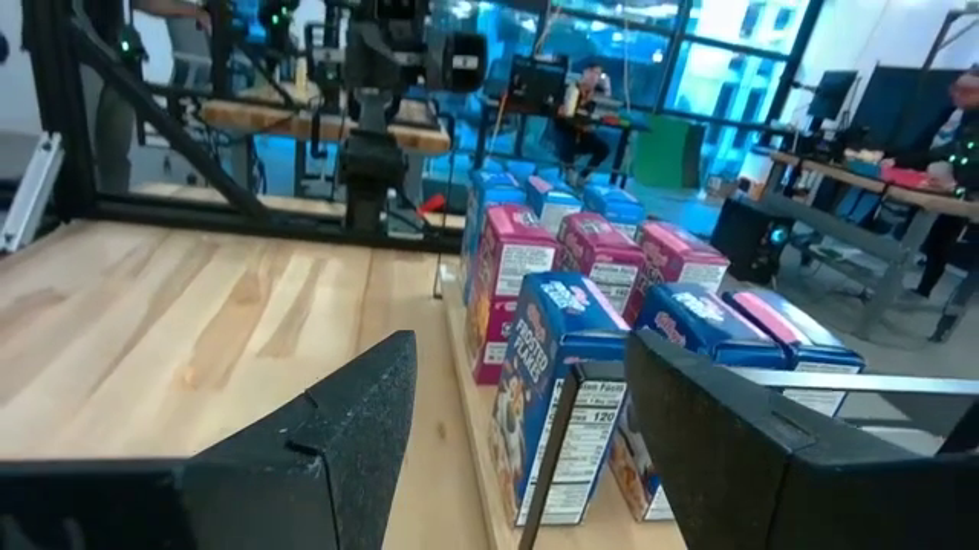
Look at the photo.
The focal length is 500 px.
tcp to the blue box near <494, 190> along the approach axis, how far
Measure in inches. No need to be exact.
About 14 inches
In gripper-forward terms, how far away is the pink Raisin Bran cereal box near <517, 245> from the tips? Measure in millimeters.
About 228 millimeters
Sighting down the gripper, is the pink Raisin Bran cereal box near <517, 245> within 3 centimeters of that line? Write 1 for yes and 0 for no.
0
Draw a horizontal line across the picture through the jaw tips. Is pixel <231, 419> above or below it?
Below
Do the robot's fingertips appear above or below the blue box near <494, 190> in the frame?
Below
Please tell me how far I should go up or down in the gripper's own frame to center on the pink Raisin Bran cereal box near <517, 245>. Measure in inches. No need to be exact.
Down 2 inches
